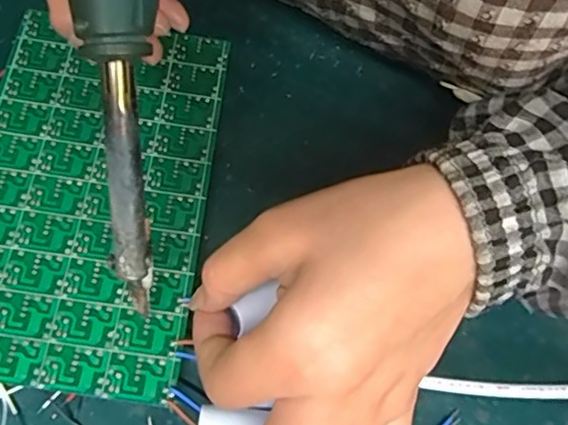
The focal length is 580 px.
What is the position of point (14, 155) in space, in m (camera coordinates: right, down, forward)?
(-0.132, -0.028, 0.271)

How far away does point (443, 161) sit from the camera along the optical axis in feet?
0.685

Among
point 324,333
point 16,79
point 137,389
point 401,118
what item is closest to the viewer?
point 324,333

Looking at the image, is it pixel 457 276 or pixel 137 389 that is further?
pixel 137 389

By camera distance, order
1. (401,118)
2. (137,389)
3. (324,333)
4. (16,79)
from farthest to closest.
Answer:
(401,118), (16,79), (137,389), (324,333)

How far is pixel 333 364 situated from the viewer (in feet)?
0.639

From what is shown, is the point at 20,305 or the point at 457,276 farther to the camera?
the point at 20,305

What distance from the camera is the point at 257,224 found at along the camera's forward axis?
224 millimetres

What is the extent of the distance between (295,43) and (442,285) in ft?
0.589

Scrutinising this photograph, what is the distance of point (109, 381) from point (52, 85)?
0.496 ft

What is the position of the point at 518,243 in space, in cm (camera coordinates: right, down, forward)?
(7.9, 1.0, 20.7)

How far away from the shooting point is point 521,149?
8.22 inches

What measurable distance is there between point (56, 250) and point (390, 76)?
0.198 meters

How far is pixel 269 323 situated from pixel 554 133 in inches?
4.70

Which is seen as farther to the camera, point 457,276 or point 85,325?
point 85,325

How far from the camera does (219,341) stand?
231 mm

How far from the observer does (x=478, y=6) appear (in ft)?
0.644

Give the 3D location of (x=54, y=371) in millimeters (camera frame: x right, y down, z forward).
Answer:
(-97, 67, 241)

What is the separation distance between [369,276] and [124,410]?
0.130 meters

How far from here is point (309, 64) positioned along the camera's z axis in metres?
0.326

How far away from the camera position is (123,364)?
24.6cm

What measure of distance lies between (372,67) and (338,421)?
195 mm

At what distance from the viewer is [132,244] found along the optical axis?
0.719 ft
